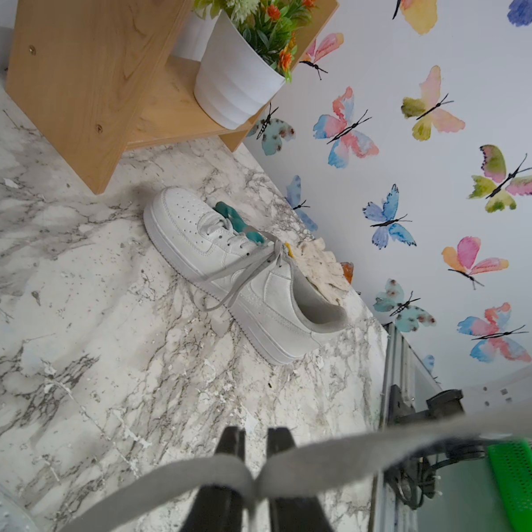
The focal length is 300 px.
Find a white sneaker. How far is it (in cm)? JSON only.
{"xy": [249, 274], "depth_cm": 35.6}
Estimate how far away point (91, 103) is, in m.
0.30
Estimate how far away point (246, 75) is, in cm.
43.2
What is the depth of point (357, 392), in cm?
53.0
